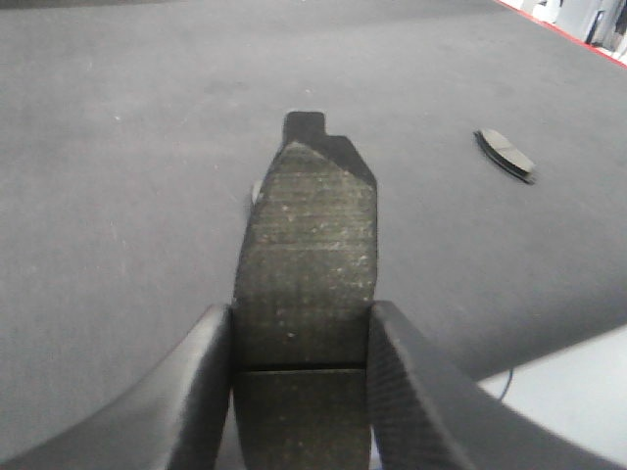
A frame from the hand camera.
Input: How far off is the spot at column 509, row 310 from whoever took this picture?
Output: 45.5 centimetres.
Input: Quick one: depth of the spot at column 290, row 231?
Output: 11.2 centimetres.
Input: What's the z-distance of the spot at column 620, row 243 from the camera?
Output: 53.4 centimetres.
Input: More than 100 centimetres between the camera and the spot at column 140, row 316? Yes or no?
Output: No.
